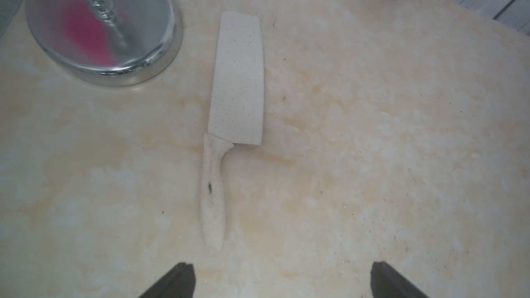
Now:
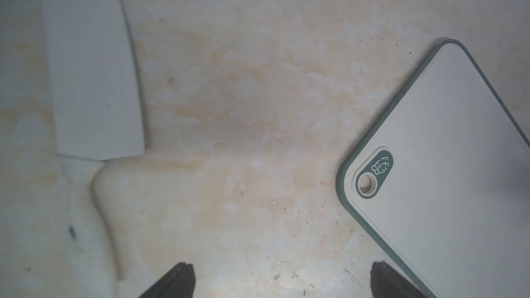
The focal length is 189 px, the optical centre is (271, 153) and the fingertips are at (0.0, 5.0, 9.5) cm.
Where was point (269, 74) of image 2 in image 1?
[351, 107]
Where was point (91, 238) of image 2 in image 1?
[219, 196]
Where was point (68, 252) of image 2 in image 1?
[203, 202]
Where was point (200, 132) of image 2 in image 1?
[298, 138]
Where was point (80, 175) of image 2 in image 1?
[219, 150]
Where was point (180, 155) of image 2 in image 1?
[281, 152]
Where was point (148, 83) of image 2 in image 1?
[269, 97]
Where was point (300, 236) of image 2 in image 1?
[363, 241]
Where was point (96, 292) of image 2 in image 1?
[214, 239]
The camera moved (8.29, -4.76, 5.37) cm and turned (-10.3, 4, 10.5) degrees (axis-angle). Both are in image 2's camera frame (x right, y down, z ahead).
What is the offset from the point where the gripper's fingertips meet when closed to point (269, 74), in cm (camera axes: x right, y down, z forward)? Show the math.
Same point in image 1: (351, 107)
Lens distortion: small
Corrected for the turn = (351, 107) rotated by (10.3, -4, -10.5) degrees = (328, 57)
Parallax in x = 328 − 269 = 59 px
Pixels from centre = 328 − 271 = 57 px
Depth = (focal length × move right − pixels from centre × move ahead) ÷ parallax = (189 × 8.29 − 57 × 5.37) ÷ 59 = (1566.81 − 306.09) ÷ 59 = 1260.72 ÷ 59 = 21.4 cm
Right of the camera ≈ -0.2 cm
Down from the camera ≈ -8.3 cm
From the fingertips = (right, down, depth) − fingertips = (-0.2, -8.3, 21.4) − (0.0, 5.0, 9.5) = (-0.2, -13.3, 11.9) cm
Would the fingertips close on that exact spot? no
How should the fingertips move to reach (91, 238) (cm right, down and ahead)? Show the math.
Same point in image 1: (219, 196)
Lens distortion: small
Corrected for the turn = (219, 196) rotated by (10.3, -4, -10.5) degrees = (212, 172)
Parallax in x = 212 − 91 = 121 px
Pixels from centre = 212 − 271 = -59 px
Depth = (focal length × move right − pixels from centre × move ahead) ÷ parallax = (189 × 8.29 − (-59) × 5.37) ÷ 121 = (1566.81 − (-316.83)) ÷ 121 = 1883.64 ÷ 121 = 15.6 cm
Right of the camera ≈ -15.0 cm
Down from the camera ≈ 6.7 cm
From the fingertips = (right, down, depth) − fingertips = (-15.0, 6.7, 15.6) − (0.0, 5.0, 9.5) = (-15.0, 1.7, 6.1) cm
Would the fingertips close on that exact spot? no
